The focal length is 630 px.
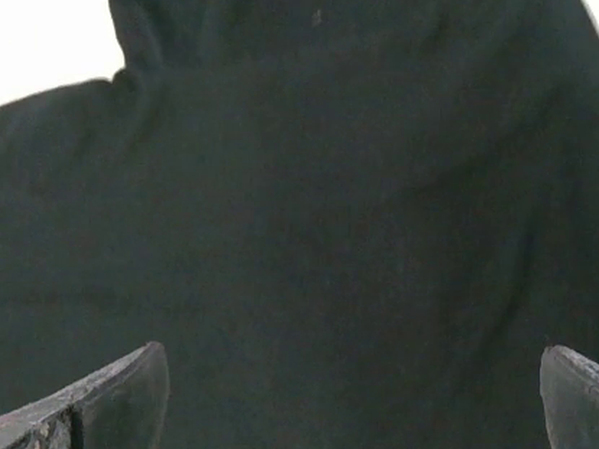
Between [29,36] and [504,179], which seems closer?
[504,179]

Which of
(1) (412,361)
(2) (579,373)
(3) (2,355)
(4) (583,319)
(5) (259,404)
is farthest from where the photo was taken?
(3) (2,355)

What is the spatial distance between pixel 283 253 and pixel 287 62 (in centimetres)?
9.4

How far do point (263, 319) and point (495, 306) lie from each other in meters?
0.11

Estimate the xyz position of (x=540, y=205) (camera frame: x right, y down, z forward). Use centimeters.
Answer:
(9.8, -0.8, 24.5)

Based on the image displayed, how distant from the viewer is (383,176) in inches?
11.13

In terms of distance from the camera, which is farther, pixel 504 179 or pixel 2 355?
pixel 2 355

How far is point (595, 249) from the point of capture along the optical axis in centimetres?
23.2

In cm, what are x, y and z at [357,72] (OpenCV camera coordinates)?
(2.8, -7.0, 29.6)

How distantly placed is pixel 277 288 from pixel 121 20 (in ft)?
0.62

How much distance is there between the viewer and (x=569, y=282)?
0.771 ft

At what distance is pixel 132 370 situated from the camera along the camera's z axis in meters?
0.13

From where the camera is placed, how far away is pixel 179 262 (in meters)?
0.34

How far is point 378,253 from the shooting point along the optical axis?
0.916 ft

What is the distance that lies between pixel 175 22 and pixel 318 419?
0.744ft

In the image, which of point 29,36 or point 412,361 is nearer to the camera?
point 412,361

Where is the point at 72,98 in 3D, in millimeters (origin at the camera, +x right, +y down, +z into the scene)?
(-134, -74, 396)

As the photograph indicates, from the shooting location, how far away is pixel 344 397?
0.28 meters

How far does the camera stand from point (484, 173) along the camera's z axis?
259mm

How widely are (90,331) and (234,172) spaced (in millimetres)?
129

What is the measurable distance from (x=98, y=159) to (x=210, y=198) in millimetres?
86

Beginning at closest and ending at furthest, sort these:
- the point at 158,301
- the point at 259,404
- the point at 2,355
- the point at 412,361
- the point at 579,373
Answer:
the point at 579,373
the point at 412,361
the point at 259,404
the point at 158,301
the point at 2,355

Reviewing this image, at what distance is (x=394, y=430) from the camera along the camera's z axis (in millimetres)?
264
